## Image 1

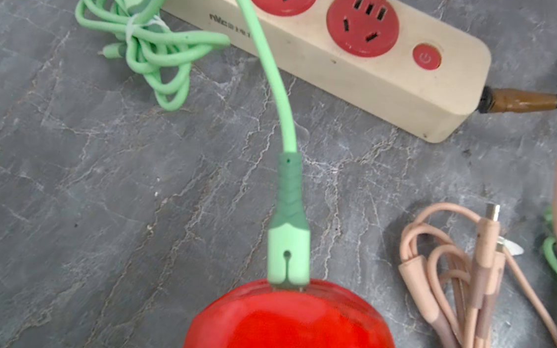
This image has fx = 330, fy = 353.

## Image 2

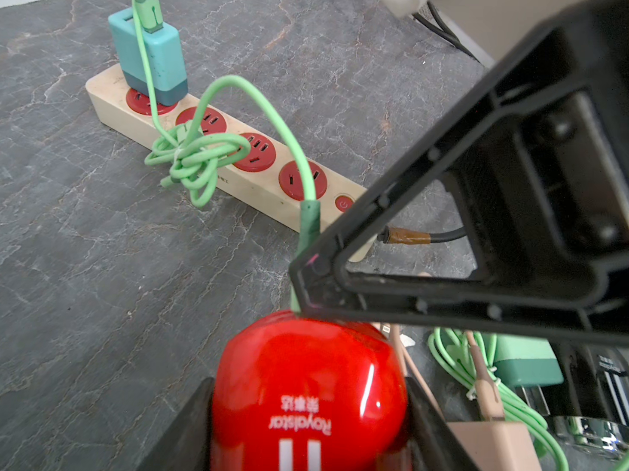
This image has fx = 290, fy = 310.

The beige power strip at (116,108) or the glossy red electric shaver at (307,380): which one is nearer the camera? The glossy red electric shaver
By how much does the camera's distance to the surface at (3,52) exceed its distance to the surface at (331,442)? 188 mm
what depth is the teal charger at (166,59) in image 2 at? 193 mm
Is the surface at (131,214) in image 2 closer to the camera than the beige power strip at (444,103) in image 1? No
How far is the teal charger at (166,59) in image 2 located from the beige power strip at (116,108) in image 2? 55 mm
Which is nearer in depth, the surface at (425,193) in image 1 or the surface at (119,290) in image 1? The surface at (119,290) in image 1
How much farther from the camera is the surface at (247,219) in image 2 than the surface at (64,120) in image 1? 49 mm
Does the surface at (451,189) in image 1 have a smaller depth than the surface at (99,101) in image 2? Yes
